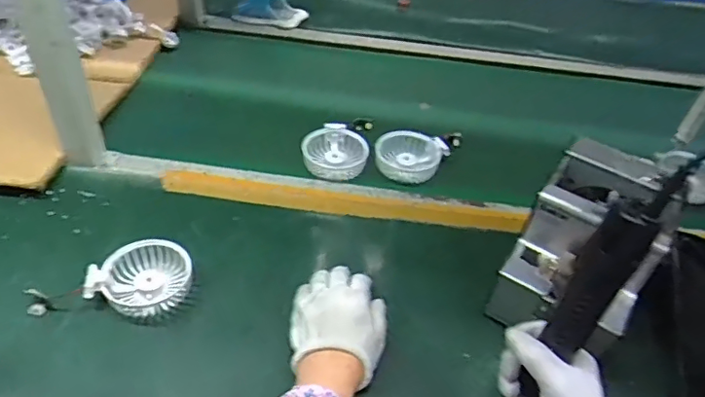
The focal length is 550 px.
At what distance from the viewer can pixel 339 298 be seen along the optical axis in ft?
1.768

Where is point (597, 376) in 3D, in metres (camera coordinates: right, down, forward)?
(0.208, 0.151, 0.466)

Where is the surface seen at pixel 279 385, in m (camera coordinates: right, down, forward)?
(-0.069, 0.178, 0.521)

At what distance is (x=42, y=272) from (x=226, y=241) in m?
0.197

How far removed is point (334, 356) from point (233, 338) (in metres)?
0.115

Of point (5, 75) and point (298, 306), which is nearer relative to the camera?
point (298, 306)

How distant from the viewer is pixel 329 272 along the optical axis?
0.586 metres

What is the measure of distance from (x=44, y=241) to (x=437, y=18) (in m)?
0.934

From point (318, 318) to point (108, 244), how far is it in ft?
0.905

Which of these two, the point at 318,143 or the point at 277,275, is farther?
the point at 318,143

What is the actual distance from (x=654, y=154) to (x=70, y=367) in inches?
34.93

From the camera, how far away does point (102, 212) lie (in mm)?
671

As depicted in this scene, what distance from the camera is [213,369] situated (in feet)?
1.776

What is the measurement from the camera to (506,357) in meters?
0.489

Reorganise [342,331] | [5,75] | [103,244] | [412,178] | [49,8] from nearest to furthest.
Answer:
[342,331] → [49,8] → [103,244] → [412,178] → [5,75]

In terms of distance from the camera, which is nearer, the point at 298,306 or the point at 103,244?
the point at 298,306

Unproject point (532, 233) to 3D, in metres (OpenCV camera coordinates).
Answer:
(0.183, 0.035, 0.558)

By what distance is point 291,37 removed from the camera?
1.015 meters

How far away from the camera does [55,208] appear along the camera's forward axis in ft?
2.192

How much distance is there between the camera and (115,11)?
0.916 meters

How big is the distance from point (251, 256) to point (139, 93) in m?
0.409

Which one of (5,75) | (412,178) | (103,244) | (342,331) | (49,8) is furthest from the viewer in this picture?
(5,75)

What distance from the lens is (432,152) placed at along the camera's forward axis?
739mm
